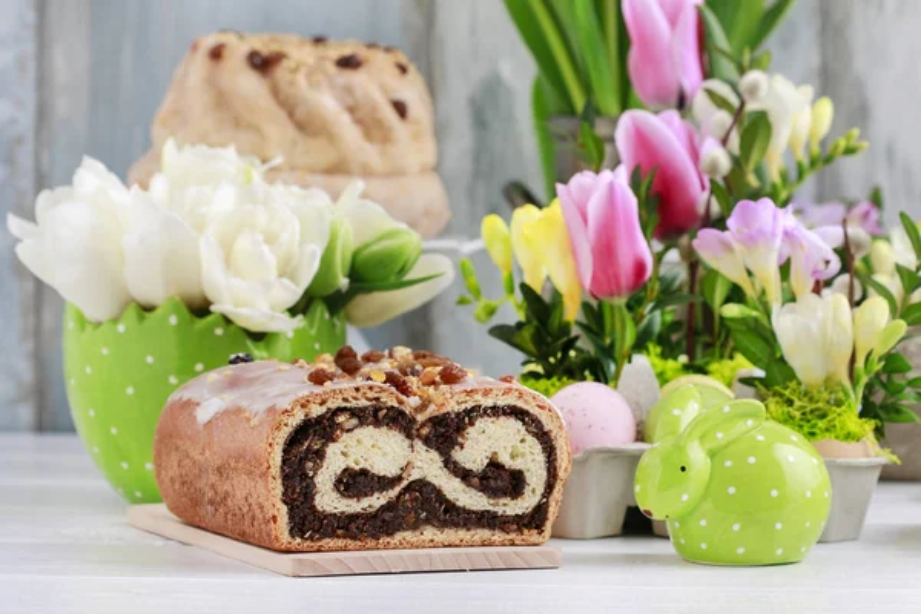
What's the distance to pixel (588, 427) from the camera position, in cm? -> 95.8 cm
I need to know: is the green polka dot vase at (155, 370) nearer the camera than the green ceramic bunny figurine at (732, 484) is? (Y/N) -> N
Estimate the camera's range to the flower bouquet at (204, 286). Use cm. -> 101.6 cm
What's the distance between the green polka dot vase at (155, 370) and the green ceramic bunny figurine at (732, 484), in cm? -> 29.1 cm
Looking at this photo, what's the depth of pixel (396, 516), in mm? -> 881 mm
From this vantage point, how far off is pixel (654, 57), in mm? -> 1083 mm
